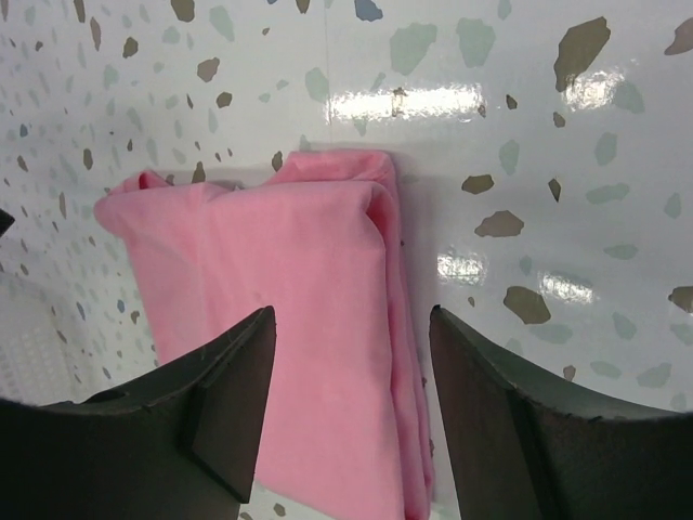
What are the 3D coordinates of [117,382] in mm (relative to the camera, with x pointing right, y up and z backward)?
(-256, -125, -455)

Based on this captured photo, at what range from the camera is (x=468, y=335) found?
11.3cm

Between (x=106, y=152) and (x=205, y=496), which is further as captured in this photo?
(x=106, y=152)

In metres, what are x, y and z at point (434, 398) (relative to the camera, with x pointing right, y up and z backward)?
(0.044, -0.072, -0.233)

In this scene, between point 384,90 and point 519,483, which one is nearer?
point 519,483

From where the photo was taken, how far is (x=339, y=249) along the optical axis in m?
0.195

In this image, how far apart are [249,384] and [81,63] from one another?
0.327 meters

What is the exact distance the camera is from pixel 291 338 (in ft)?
0.754

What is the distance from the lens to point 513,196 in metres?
0.179

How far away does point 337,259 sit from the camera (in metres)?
0.198

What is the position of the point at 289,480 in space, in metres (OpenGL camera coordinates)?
(-0.041, -0.133, -0.263)

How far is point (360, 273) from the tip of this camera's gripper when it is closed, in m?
0.047

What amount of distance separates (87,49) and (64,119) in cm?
7.6

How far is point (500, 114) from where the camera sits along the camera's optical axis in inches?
6.78

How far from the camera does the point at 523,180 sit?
17.5 centimetres

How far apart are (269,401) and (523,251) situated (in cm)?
16.9

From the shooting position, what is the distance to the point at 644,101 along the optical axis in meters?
0.146

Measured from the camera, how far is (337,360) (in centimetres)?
21.5

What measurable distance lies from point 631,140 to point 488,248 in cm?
6.8

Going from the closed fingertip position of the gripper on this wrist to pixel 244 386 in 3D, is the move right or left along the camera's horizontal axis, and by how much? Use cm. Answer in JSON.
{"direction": "left", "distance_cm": 2.6}

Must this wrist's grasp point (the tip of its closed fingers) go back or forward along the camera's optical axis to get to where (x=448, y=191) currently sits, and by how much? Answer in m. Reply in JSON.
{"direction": "forward", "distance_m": 0.045}

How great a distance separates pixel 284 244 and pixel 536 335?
0.416 ft

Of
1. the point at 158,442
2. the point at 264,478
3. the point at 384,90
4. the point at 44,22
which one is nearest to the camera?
the point at 158,442

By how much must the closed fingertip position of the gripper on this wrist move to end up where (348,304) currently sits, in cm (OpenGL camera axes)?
(-0.2, 0.0, -5.3)

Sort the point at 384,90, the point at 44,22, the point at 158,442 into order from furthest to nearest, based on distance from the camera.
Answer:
the point at 44,22, the point at 384,90, the point at 158,442

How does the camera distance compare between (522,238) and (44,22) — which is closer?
(522,238)

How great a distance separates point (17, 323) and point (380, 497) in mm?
455
